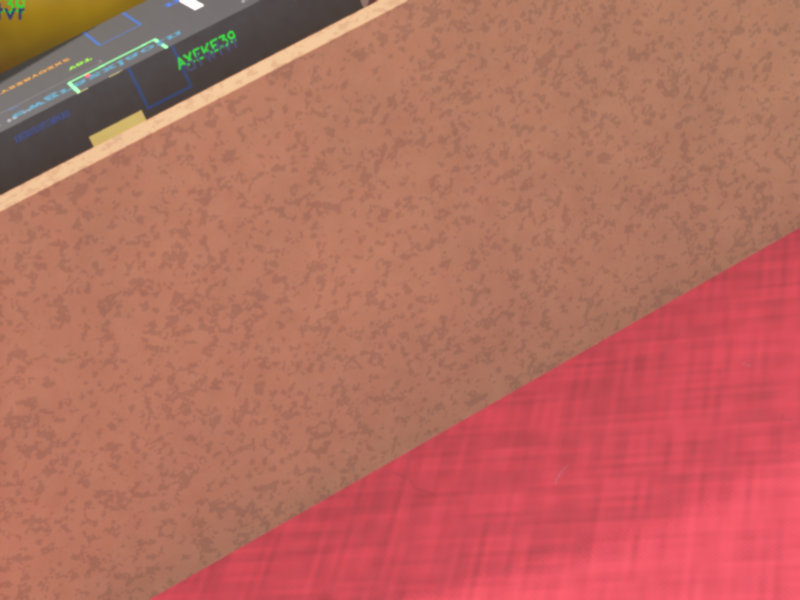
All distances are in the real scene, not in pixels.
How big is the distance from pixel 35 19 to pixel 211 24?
0.080 metres

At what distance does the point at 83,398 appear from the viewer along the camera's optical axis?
1.358 feet

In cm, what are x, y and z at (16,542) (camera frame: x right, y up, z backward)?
(-9.3, -5.9, -42.5)

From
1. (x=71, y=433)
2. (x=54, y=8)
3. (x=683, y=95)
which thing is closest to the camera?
(x=71, y=433)

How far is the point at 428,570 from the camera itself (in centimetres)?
42.9

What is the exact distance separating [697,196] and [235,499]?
147mm

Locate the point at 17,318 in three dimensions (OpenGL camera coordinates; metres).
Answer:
(-0.087, -0.004, -0.396)

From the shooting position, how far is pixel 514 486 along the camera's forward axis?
44.3 centimetres

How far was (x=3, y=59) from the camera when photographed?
504mm

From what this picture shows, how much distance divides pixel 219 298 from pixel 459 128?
0.234ft

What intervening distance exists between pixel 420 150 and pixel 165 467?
10.1cm

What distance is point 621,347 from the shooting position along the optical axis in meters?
0.472

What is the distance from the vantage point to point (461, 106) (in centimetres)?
42.1

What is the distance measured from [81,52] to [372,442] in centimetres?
13.1

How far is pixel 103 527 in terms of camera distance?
0.434 m

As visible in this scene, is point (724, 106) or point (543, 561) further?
point (724, 106)

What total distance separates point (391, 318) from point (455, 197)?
0.116ft

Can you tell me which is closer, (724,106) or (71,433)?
(71,433)

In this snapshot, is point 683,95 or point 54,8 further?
point 54,8

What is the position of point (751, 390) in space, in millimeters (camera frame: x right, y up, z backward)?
(90, -23, -444)

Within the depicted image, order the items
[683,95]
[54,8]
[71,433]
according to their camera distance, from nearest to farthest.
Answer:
[71,433] < [683,95] < [54,8]

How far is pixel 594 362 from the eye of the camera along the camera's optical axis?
470 millimetres

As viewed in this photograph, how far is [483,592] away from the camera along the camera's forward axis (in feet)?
1.373
